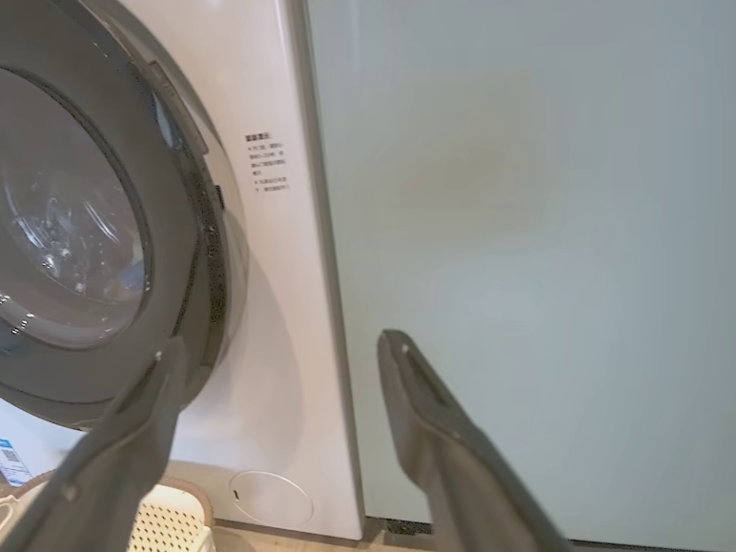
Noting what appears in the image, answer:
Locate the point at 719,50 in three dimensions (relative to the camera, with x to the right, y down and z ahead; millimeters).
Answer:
(205, -133, 306)

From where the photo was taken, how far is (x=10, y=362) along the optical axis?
470 millimetres

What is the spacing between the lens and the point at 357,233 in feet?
1.243

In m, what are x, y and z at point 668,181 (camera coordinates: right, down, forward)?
(0.197, -0.062, 0.344)

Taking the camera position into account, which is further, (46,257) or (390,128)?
(46,257)

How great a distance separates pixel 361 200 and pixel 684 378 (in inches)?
11.75

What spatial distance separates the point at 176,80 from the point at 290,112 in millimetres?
95

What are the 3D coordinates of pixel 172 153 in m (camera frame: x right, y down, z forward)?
(-0.145, -0.091, 0.327)

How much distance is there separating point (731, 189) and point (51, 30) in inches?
18.94

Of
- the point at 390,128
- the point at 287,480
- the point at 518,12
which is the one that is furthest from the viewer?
the point at 287,480

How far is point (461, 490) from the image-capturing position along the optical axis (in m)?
0.073

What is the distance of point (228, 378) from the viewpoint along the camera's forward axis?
468 millimetres

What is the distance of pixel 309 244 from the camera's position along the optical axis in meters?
0.385

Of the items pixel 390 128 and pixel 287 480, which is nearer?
pixel 390 128

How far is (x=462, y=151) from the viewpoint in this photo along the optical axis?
343 mm

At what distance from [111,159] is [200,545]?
0.375m

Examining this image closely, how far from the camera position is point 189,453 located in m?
0.535

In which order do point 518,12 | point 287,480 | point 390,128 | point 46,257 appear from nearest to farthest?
point 518,12, point 390,128, point 46,257, point 287,480

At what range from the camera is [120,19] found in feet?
1.031

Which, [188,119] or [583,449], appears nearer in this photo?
[188,119]

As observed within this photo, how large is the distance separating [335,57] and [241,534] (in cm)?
60.2

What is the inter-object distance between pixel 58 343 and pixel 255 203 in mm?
308

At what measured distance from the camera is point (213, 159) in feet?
1.204
